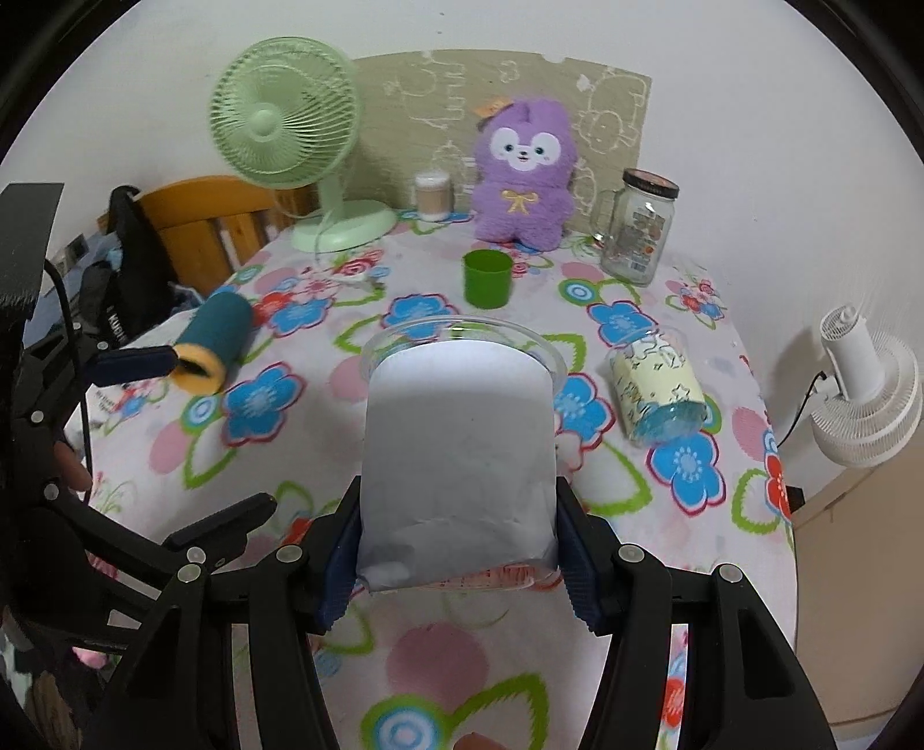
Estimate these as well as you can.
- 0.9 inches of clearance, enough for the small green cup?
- Nope
